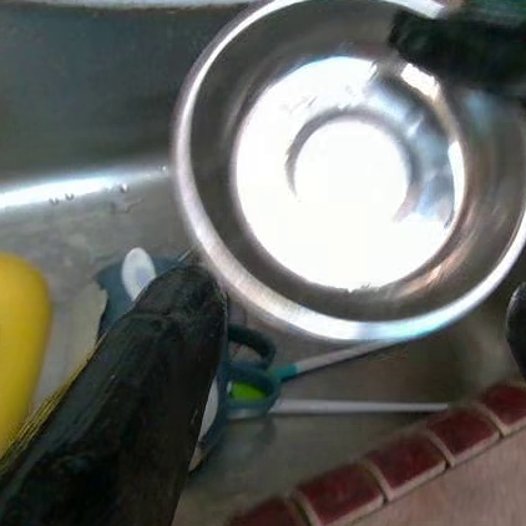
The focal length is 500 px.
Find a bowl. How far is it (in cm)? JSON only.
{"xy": [357, 190], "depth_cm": 21.7}
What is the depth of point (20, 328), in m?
0.214
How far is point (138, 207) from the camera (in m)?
0.393
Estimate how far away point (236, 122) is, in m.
0.200
